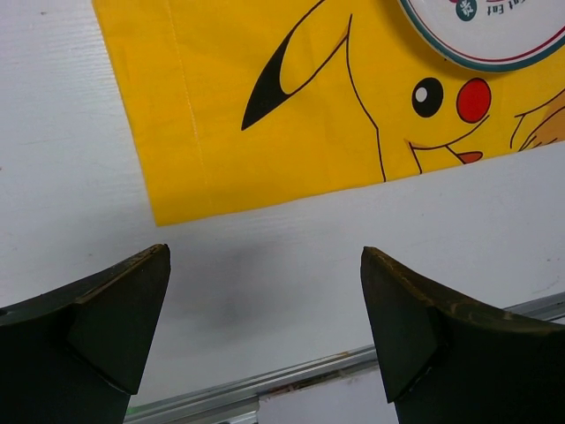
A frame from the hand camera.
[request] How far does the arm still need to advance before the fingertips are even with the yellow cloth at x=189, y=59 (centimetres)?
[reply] 14.2 centimetres.
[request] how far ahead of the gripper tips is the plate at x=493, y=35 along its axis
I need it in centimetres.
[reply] 19.7 centimetres.
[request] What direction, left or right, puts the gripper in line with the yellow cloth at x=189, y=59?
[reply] Left.
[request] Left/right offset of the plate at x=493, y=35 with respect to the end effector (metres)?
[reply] Right by 0.173 metres.
